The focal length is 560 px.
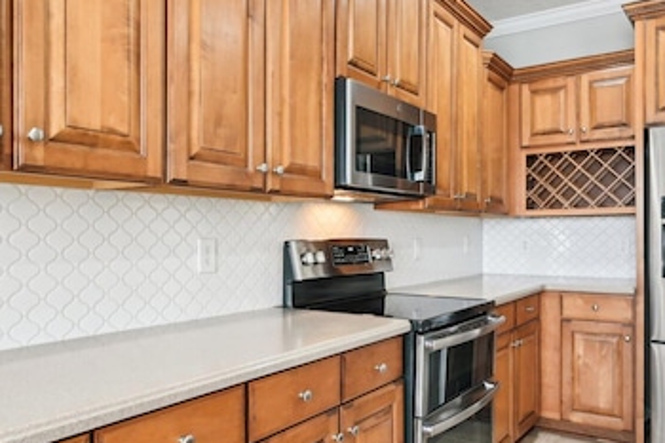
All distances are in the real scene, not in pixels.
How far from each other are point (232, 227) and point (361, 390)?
786 mm

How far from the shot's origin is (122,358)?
4.58 feet

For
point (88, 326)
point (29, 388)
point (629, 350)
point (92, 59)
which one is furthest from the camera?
point (629, 350)

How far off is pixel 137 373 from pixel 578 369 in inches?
108

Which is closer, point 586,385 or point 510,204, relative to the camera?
point 586,385

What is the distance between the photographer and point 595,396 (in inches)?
123

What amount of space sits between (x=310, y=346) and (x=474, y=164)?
205 cm

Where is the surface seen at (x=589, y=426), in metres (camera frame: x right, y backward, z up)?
(1.50, -3.16, -1.20)

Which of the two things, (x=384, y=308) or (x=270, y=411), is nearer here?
(x=270, y=411)

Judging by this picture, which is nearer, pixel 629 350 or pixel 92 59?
pixel 92 59

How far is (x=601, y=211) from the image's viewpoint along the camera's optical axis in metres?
3.46

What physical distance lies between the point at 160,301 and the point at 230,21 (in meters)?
0.90

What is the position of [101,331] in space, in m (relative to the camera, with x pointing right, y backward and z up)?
(-0.68, -1.69, -0.33)

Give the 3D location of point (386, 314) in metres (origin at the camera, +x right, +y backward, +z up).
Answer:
(0.21, -2.12, -0.36)

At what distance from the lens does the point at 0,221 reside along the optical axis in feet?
4.87

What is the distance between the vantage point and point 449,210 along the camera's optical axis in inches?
123

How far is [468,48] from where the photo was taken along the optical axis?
319cm

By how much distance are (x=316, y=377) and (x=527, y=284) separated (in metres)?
2.08

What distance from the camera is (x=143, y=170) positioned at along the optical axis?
4.81 feet

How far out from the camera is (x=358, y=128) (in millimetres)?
2097

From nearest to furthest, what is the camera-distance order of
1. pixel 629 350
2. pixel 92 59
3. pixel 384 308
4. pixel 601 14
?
1. pixel 92 59
2. pixel 384 308
3. pixel 629 350
4. pixel 601 14

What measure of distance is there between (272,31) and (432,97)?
1156mm

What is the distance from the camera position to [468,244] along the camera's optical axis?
12.8ft
